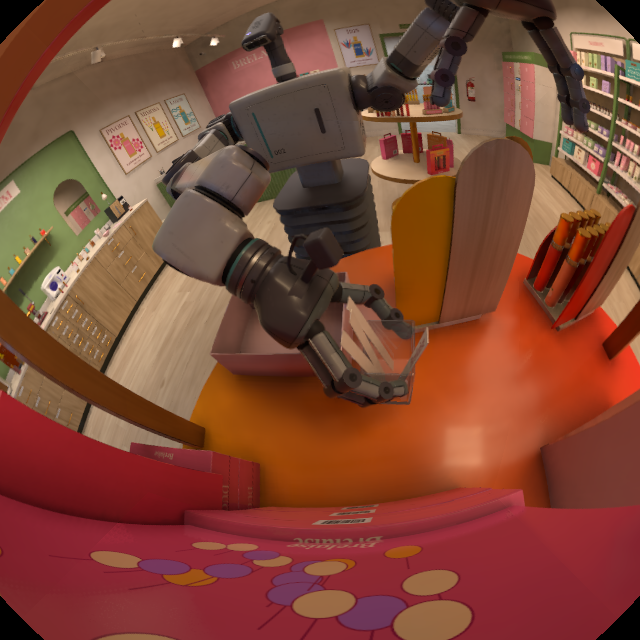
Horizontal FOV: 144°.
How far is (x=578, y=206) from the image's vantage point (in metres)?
1.71

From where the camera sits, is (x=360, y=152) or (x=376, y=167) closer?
(x=360, y=152)

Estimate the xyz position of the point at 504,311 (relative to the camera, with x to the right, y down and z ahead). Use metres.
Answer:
(0.300, -0.014, 0.339)

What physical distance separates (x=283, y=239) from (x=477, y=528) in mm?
2573

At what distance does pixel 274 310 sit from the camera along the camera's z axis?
20.4 centimetres

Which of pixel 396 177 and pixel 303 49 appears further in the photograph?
pixel 303 49

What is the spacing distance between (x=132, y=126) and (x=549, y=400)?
4924 millimetres

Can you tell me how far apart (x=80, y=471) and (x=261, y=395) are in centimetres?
29.9

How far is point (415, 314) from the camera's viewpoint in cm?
33.6

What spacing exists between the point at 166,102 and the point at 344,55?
329.8 cm

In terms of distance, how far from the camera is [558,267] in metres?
0.28

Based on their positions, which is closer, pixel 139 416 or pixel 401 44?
pixel 139 416

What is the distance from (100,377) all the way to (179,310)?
236.0cm

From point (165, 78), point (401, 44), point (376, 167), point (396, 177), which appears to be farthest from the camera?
point (165, 78)

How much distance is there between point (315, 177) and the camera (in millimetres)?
758

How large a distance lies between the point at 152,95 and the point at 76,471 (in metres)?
5.33

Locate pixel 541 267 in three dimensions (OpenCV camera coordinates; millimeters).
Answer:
(359, -85, 296)

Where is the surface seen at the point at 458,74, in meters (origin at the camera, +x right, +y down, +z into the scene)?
(2.506, -4.443, 2.549)

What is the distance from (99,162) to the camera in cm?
204.4

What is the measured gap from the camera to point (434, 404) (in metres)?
0.30

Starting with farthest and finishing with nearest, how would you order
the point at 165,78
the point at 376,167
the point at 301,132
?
the point at 165,78 → the point at 376,167 → the point at 301,132

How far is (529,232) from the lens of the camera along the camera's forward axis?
5.518ft

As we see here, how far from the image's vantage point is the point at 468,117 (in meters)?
3.21
